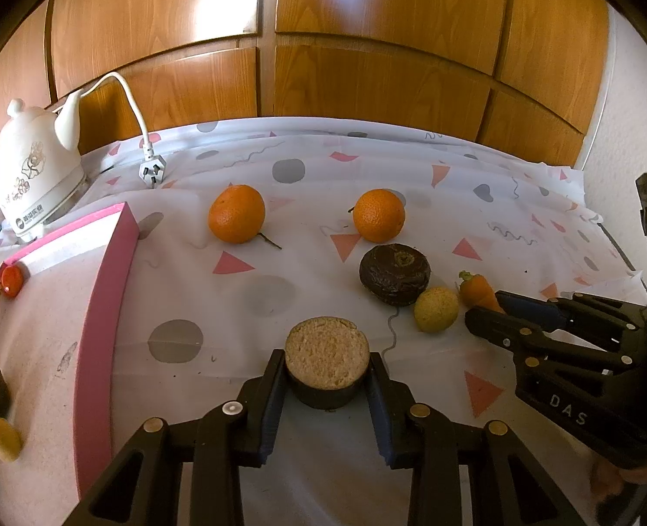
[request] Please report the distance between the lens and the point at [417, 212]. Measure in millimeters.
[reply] 230
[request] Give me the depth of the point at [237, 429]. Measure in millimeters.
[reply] 65
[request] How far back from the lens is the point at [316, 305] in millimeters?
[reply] 146
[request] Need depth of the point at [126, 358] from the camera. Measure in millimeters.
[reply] 103
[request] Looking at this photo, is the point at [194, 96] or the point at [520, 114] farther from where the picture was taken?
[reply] point at [520, 114]
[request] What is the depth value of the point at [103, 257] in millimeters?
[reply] 113
